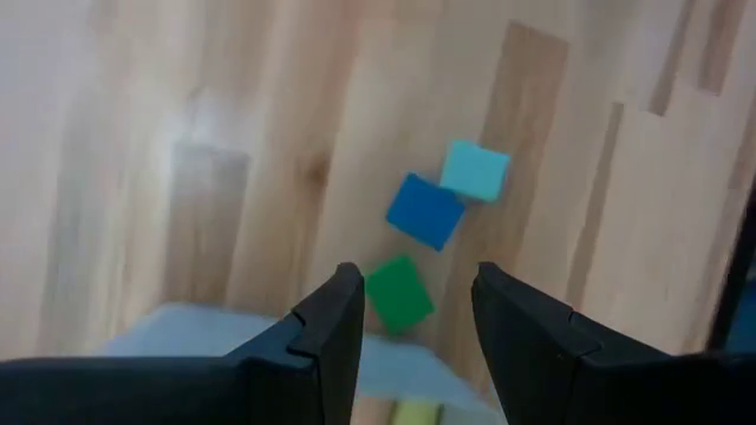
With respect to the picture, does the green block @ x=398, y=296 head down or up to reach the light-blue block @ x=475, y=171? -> Up
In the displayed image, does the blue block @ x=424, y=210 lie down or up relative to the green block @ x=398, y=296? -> Up
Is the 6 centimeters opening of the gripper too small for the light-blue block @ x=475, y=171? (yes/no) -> No
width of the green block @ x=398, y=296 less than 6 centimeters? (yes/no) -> Yes
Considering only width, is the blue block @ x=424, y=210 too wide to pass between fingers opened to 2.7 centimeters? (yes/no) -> Yes
